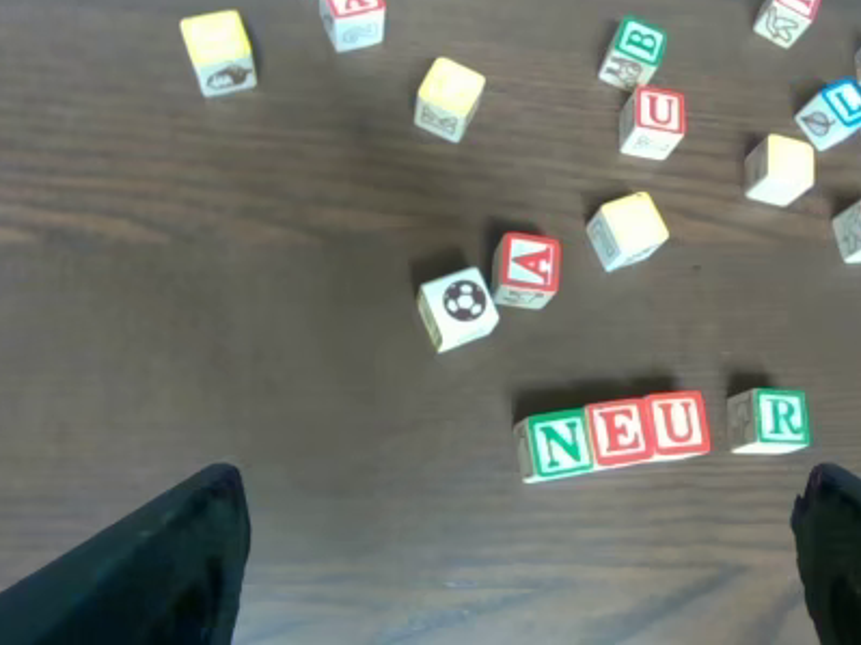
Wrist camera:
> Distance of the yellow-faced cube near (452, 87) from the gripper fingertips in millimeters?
319 millimeters
